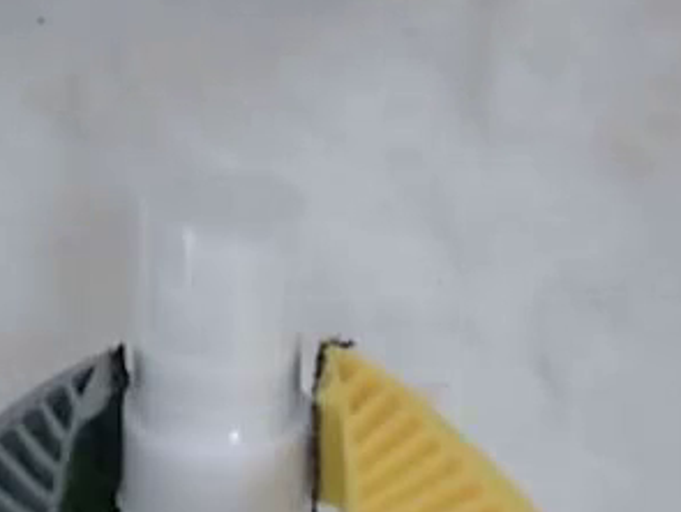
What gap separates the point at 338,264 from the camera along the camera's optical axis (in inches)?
6.02

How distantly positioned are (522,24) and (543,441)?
0.190 ft

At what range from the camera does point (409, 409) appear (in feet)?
0.392

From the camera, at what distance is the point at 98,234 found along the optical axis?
0.160 meters

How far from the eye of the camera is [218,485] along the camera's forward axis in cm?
12.0

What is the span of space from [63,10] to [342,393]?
0.263ft

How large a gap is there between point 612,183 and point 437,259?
26 mm

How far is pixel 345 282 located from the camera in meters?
0.153

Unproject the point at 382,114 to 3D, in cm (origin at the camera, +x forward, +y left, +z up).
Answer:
(15.2, -0.6, 2.1)

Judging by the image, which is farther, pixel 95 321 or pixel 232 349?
pixel 95 321

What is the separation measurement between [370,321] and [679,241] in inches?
1.69

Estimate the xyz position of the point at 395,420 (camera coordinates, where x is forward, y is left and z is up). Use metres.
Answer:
(0.118, -0.006, -0.018)

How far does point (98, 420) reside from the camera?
0.116m

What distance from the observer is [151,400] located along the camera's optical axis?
12.2 cm

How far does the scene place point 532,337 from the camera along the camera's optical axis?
5.83 inches

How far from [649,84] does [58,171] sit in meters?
0.088

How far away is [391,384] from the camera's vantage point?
0.123 meters

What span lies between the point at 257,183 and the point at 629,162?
52 millimetres

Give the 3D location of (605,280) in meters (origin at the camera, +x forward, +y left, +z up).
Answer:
(0.146, -0.036, -0.003)

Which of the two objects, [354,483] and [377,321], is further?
[377,321]

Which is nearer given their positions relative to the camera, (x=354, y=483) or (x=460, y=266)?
(x=354, y=483)
